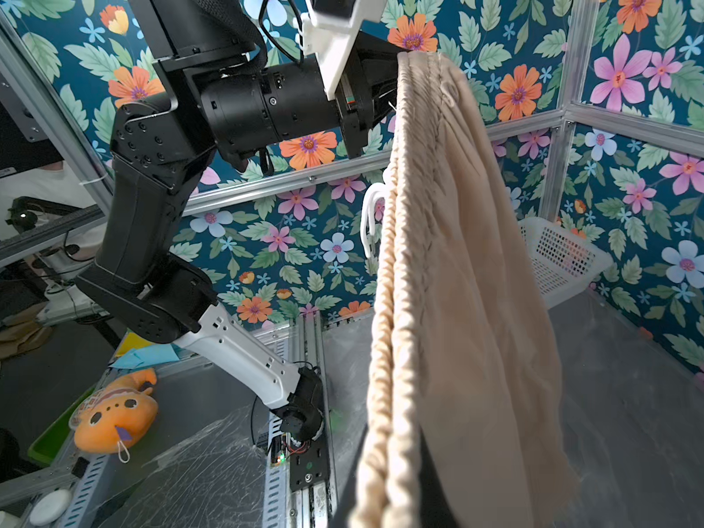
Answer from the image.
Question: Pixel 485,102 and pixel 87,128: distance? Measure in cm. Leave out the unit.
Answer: 79.1

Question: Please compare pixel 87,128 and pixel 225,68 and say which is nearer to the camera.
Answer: pixel 225,68

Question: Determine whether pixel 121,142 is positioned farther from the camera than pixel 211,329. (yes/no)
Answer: No.

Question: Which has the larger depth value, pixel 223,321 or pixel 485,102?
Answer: pixel 485,102

